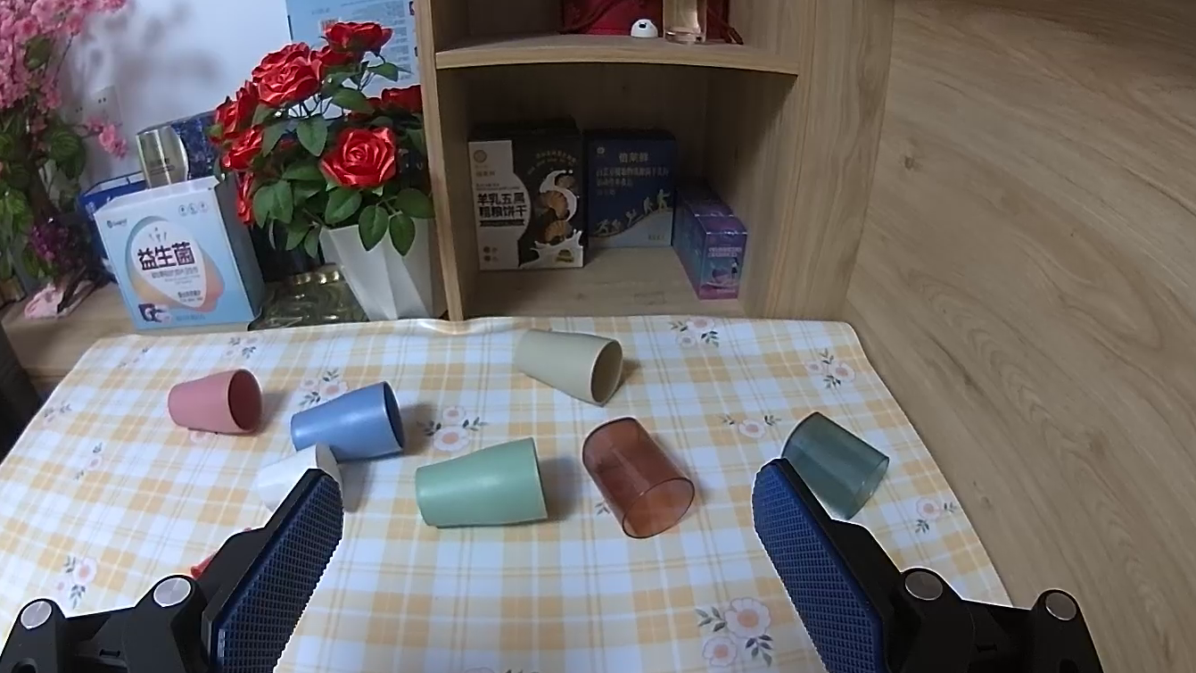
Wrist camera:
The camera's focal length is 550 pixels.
**If a tool must reach the pink cup near column 226, row 402 from the side facing the red cup near column 642, row 486, is that right or left, from the camera's view?**
right

**Mirror the photo across its vertical centre line. From the pink cup near column 226, row 402, which way is the green cup near column 489, row 486 now, left or right?**
left

